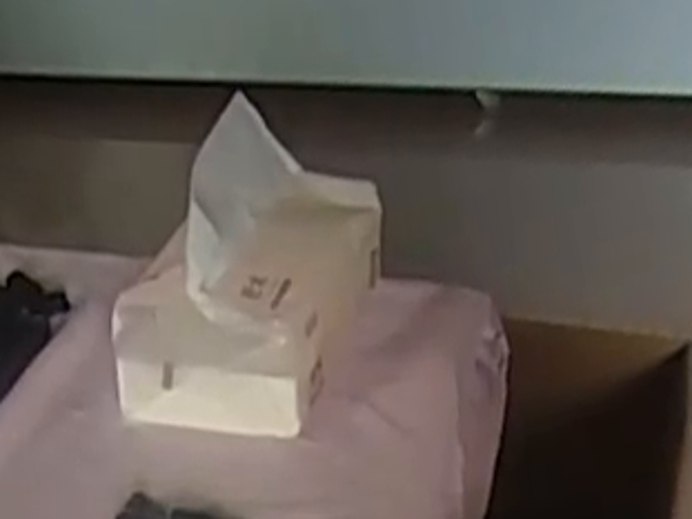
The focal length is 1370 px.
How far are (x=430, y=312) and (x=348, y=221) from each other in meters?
0.07

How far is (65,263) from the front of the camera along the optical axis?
29.47 inches

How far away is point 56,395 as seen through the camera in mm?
649

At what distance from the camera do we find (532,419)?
1045 mm

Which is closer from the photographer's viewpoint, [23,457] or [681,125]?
[23,457]

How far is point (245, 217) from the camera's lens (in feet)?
2.25

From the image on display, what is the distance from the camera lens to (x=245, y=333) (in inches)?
23.80

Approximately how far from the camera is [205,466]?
61.4 centimetres

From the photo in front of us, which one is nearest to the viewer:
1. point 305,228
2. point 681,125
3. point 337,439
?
point 337,439

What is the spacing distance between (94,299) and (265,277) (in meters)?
0.14

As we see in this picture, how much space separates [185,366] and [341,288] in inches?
4.52

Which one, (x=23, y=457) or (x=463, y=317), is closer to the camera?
(x=23, y=457)

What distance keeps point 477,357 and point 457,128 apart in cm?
143.6

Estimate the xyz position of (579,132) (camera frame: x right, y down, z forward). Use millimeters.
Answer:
(351, -191, 2101)

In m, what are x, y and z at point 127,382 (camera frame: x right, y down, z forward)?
(-0.101, 0.057, 0.630)

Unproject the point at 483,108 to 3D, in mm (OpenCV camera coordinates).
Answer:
(216, -238, 2184)

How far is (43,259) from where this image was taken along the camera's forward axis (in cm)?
75.3

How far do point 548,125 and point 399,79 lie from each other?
0.25 m

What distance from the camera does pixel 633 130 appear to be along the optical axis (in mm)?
2087

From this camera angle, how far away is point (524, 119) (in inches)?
84.80

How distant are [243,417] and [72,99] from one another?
156.1cm

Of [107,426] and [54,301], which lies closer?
[107,426]

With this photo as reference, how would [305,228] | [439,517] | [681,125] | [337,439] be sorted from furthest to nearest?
[681,125], [305,228], [337,439], [439,517]
